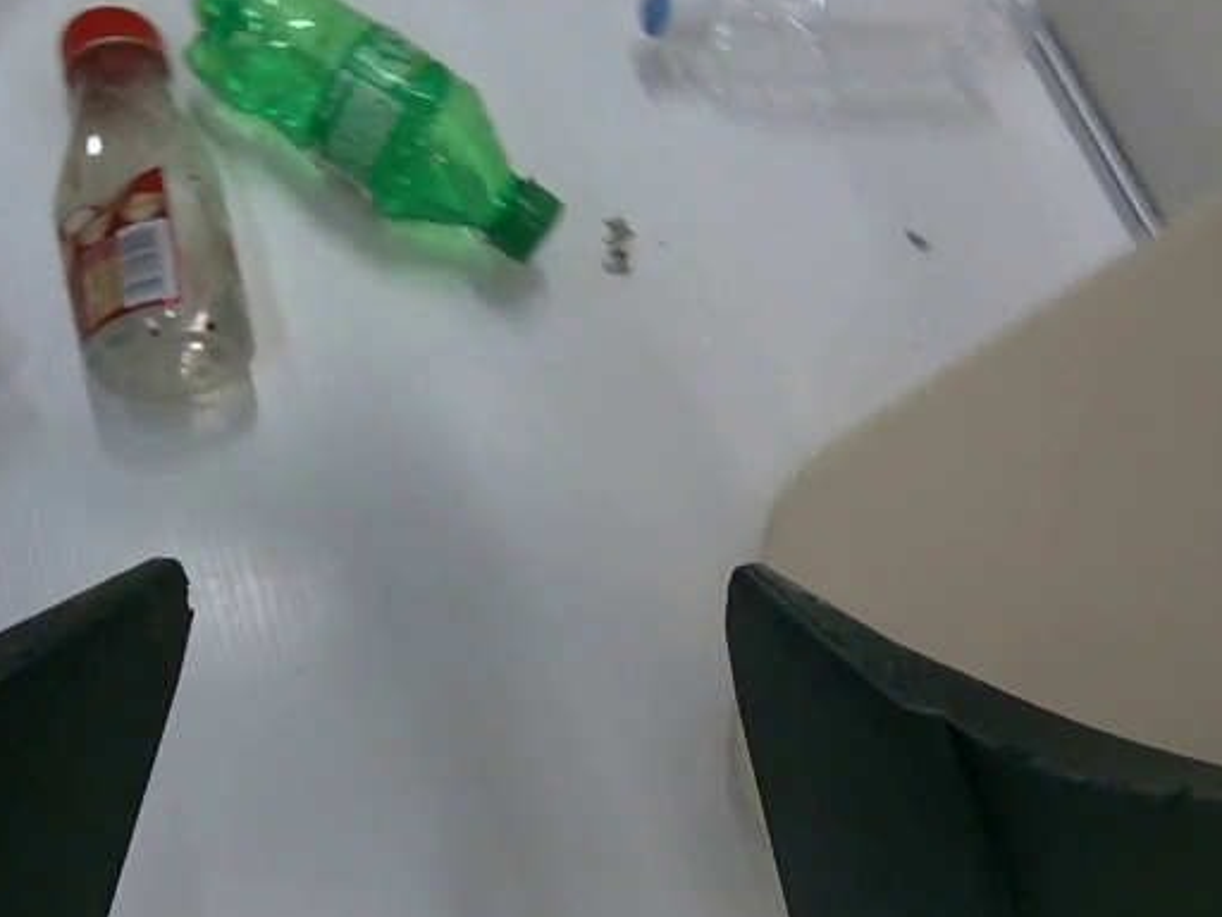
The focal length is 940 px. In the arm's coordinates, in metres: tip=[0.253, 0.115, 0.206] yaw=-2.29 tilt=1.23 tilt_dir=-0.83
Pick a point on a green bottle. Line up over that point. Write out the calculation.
Green bottle: pixel (285, 51)
Spot straight below the gripper: (316, 697)
Gap right in the image: about -0.033 m
Gap up in the image: about 0.233 m
Image right, in the arm's axes = (cos(yaw), sin(yaw)) = (cos(-2.29), sin(-2.29)) = (-0.659, -0.752)
Image up, in the arm's axes = (-sin(yaw), cos(yaw)) = (0.752, -0.659)
Move = gap right * image right + gap up * image up = -0.033 * (-0.659, -0.752) + 0.233 * (0.752, -0.659) = (0.197, -0.129) m
New position = tip + move = (0.253, 0.115) + (0.197, -0.129) = (0.450, -0.014) m
Distance to move = sqrt(0.197^2 + (-0.129)^2) = 0.235 m
Lined up before moving (within 0.02 m)? 0.235 >= 0.02, so no
